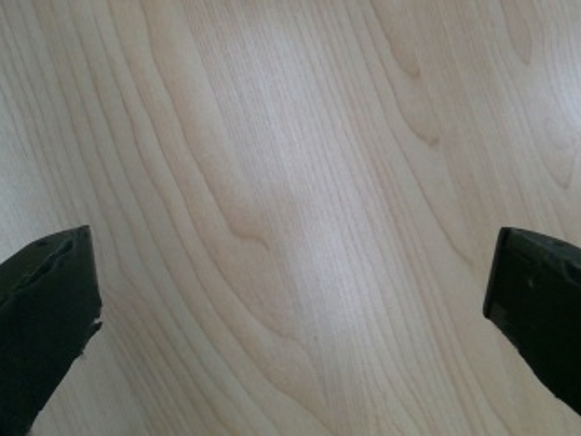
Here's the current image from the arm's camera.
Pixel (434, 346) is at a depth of 0.210 metres.
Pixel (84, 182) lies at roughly 0.166 metres from the camera.
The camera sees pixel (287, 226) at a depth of 0.187 metres.
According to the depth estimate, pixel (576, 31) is 0.208 metres from the camera.
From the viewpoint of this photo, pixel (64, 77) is 0.160 metres away.
